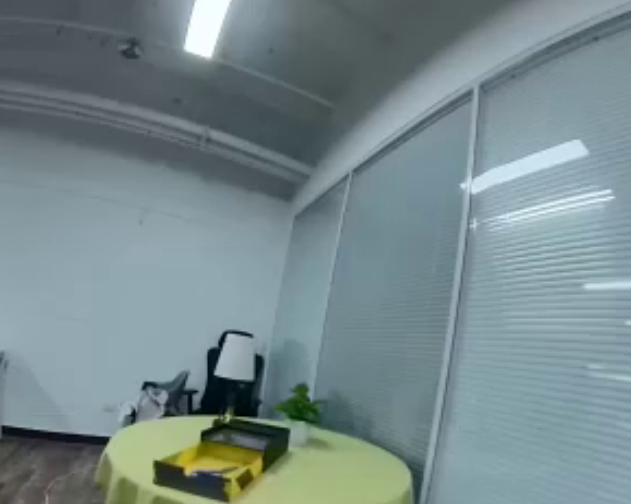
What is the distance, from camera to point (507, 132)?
1.174 metres

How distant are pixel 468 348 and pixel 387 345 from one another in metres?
0.467

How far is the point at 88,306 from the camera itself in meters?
2.661

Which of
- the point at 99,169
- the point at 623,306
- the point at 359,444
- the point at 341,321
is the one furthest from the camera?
the point at 99,169

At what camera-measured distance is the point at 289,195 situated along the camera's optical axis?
3.672 meters

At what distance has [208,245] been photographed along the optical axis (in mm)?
3209

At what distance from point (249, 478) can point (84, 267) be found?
9.167 ft

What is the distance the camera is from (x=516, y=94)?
1194mm

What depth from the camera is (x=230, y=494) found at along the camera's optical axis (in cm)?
56.1

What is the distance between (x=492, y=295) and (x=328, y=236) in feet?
5.072

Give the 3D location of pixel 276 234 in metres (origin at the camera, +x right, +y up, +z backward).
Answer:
(-0.398, 0.181, -3.503)

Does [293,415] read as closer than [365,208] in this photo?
Yes

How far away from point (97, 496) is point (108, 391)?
3.689 feet

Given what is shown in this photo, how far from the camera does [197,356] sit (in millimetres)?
2909

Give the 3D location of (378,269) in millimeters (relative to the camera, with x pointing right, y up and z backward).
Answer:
(318, -82, -1679)

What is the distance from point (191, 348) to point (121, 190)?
5.132 feet

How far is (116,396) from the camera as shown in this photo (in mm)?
2555

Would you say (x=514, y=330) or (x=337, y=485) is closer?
(x=337, y=485)

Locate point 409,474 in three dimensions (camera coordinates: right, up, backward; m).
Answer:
(0.287, -0.696, -0.847)

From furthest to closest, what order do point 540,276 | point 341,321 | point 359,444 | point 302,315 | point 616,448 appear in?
point 302,315, point 341,321, point 359,444, point 540,276, point 616,448

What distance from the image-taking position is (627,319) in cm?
57.3

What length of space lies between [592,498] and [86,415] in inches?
134.60

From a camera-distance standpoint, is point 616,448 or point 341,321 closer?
point 616,448
